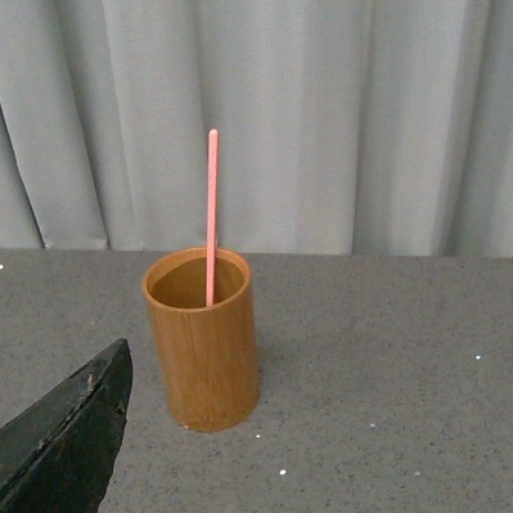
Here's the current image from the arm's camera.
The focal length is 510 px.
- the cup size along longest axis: 5.9 inches
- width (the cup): 2.9 inches
